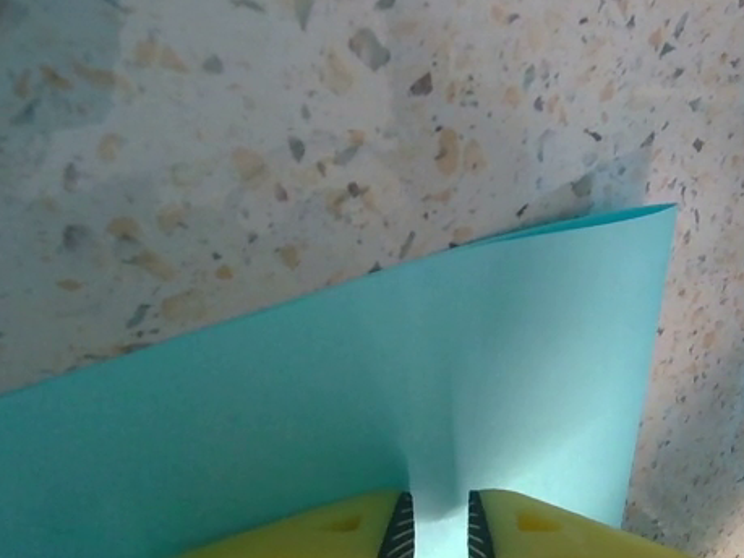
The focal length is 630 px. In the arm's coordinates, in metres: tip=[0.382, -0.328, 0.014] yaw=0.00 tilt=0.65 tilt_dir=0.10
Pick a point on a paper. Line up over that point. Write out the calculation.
Paper: pixel (483, 365)
Where the gripper would land: (425, 506)
Error right in the picture: about 0.010 m
Error up in the picture: about 0.021 m
Picture right, in the arm's axes = (cos(yaw), sin(yaw)) = (cos(0.00), sin(0.00)) = (1.000, 0.000)
Picture up, in the arm's axes = (-sin(yaw), cos(yaw)) = (0.000, 1.000)
Move = error right * picture right + error up * picture up = 0.010 * (1.000, 0.000) + 0.021 * (0.000, 1.000) = (0.010, 0.021) m
Goal = tip + move = (0.382, -0.328) + (0.010, 0.021) = (0.392, -0.307) m
Distance to move = sqrt(0.010^2 + 0.021^2) = 0.023 m
Lined up before the move (within 0.02 m)? 0.023 >= 0.02, so no
